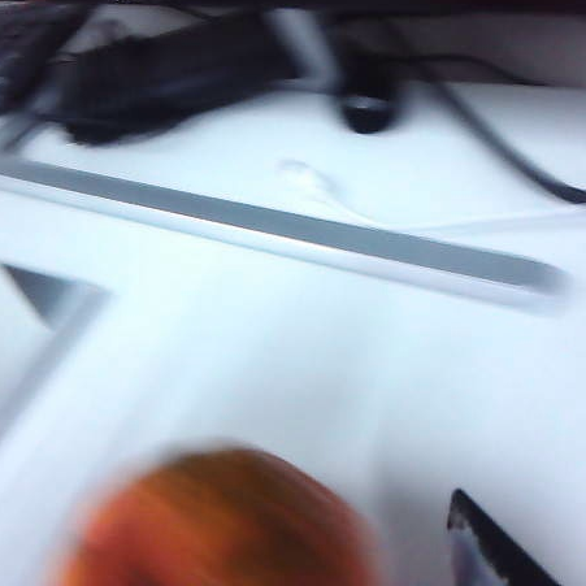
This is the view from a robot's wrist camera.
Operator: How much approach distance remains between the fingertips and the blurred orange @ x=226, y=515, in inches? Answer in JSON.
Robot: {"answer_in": 0.3}
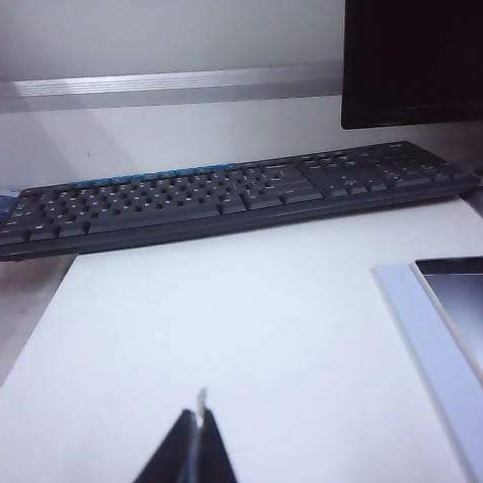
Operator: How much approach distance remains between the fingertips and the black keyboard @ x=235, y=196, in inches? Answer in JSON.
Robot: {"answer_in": 12.3}
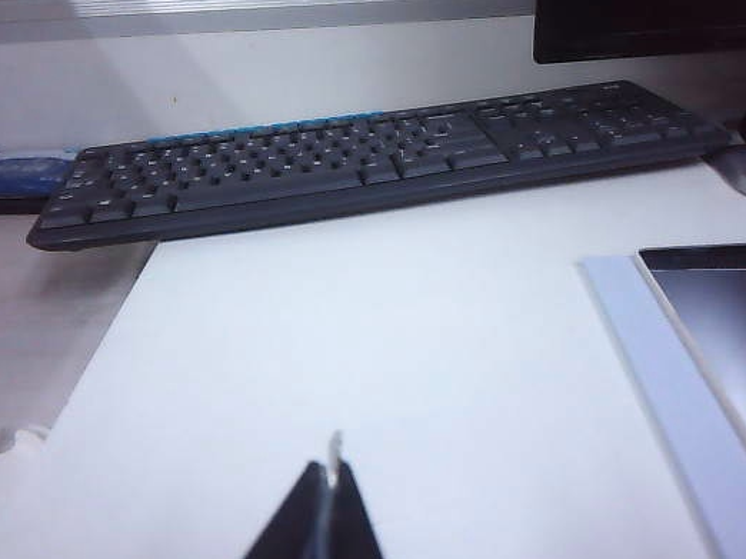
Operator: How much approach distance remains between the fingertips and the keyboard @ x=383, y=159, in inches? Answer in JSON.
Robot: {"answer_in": 12.3}
